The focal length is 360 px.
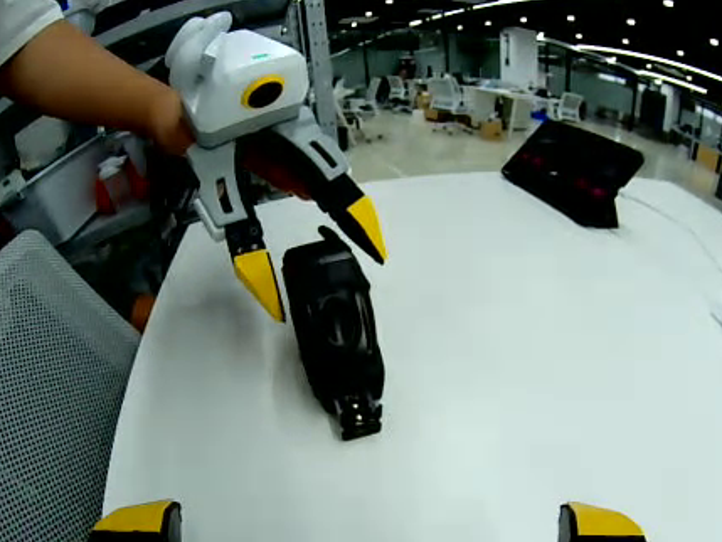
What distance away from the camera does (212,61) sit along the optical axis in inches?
6.72

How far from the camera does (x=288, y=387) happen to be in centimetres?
21.8

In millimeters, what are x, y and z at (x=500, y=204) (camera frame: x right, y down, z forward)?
(176, -90, 427)

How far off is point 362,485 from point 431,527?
4.3 cm

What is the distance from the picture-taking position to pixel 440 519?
0.455ft

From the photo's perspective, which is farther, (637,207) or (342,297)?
(637,207)

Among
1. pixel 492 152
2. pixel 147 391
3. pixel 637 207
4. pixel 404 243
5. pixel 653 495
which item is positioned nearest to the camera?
pixel 653 495

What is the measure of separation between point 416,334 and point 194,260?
28.2 centimetres

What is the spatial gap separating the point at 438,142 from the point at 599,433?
3592 mm

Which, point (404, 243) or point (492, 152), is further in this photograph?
point (492, 152)

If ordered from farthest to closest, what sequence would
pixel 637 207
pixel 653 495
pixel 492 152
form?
pixel 492 152 > pixel 637 207 > pixel 653 495

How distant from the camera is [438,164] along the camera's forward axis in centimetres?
279.4

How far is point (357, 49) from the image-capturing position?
499.4 cm

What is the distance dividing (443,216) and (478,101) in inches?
155.42

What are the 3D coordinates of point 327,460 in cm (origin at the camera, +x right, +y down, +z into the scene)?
(-1.9, 10.2, 17.3)

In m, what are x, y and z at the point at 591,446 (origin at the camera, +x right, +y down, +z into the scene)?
(0.135, 0.097, 0.157)

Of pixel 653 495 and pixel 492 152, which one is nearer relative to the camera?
pixel 653 495

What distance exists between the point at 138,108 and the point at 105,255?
1507 millimetres

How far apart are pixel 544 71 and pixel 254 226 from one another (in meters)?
5.65

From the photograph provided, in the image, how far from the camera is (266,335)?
26.1cm

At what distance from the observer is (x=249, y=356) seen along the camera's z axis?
24.4 cm

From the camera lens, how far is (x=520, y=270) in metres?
0.30

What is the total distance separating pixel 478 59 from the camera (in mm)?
5038
